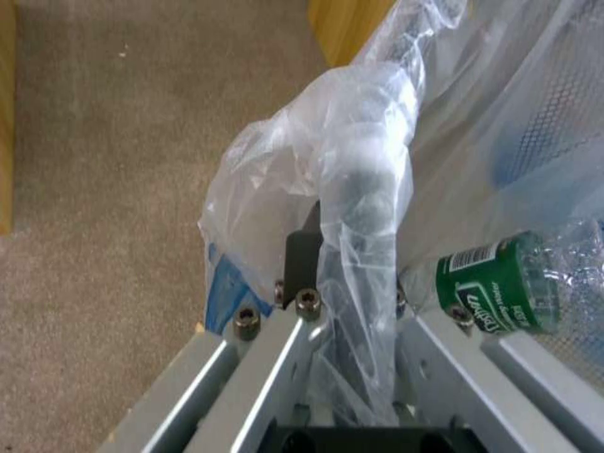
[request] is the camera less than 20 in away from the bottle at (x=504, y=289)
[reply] Yes.
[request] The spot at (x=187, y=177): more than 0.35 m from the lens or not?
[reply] Yes.
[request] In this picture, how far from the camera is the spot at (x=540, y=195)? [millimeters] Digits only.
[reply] 190
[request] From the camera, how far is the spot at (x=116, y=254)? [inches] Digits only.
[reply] 18.3
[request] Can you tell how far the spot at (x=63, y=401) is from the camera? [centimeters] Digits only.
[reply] 37.9
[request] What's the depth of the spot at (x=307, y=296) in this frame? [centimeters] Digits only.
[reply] 10.1
